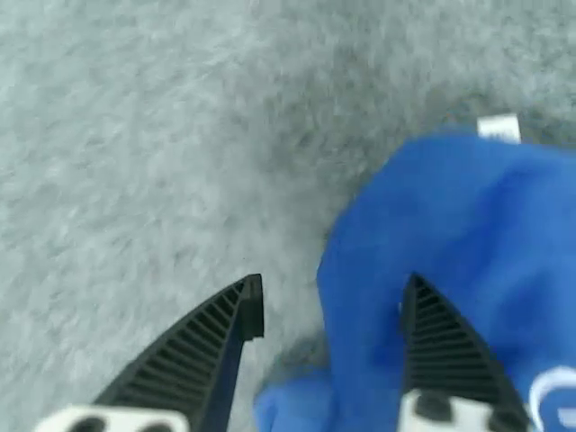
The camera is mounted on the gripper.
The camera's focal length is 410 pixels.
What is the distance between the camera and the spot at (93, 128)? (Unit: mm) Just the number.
195

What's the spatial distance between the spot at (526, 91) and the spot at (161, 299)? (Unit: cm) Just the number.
19.3

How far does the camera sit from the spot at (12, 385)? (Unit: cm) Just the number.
19.8

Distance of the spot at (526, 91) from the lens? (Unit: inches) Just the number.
7.2

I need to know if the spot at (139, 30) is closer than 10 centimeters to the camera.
nope

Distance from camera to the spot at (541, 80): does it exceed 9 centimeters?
yep

